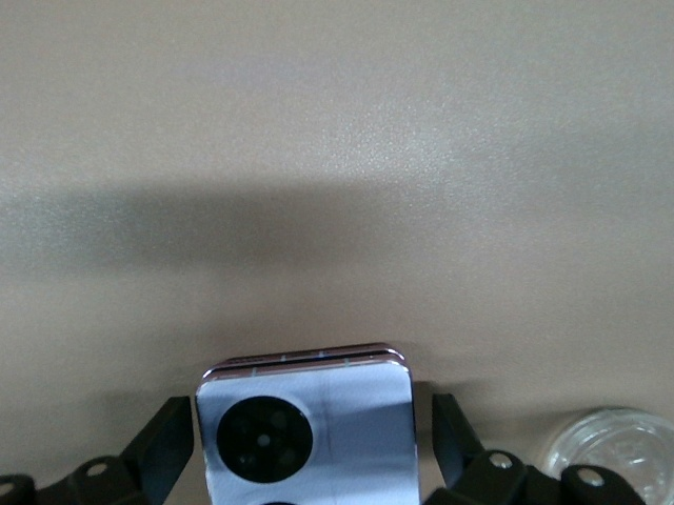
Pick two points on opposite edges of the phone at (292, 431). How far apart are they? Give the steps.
Real size ≈ 7.2 cm
Opposite edges: (202, 439), (413, 422)
Size in the image = √((413 − 202)² + (439 − 422)²) = 212 px
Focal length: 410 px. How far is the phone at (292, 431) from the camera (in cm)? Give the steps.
Depth = focal length × real size / size in the image = 410 × 7.2 / 212 = 13.9 cm
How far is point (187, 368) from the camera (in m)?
0.15
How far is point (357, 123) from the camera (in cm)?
13.8
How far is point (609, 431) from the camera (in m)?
0.15
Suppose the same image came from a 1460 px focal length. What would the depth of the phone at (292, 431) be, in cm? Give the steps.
Depth = focal length × real size / size in the image = 1460 × 7.2 / 212 = 49.6 cm
